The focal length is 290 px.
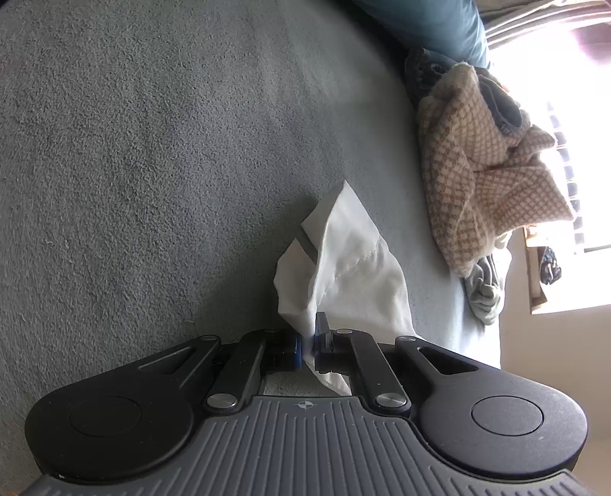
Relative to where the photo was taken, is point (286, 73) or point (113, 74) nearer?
point (113, 74)

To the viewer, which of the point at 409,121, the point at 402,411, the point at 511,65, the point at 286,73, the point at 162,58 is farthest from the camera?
the point at 511,65

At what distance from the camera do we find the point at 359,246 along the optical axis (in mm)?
170

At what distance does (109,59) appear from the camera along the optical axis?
0.309ft

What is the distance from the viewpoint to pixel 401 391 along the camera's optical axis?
0.063 m

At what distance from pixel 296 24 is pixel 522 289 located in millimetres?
1669

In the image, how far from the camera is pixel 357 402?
6.1 centimetres

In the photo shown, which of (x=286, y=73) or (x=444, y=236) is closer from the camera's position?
(x=286, y=73)

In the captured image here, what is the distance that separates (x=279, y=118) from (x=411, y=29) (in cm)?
28.1

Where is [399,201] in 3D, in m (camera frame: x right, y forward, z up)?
(0.102, 0.301, 0.055)

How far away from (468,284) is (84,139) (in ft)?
1.808

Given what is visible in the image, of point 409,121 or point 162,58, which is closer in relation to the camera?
point 162,58

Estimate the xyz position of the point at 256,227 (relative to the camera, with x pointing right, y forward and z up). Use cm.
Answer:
(-2.8, 15.6, 1.3)

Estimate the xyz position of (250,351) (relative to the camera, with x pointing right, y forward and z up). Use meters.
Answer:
(-0.018, 0.086, -0.032)

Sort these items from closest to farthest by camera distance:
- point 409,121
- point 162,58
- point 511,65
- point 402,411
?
point 402,411
point 162,58
point 409,121
point 511,65

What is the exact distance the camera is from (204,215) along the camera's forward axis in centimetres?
13.4

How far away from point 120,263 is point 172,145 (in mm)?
63

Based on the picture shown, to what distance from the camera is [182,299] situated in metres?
0.120

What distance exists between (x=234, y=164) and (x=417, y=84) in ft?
1.253

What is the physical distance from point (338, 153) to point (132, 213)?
0.562 feet

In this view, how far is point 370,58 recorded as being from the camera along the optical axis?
0.325m

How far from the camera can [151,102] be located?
0.373ft

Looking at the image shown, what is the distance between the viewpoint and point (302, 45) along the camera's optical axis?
8.48 inches
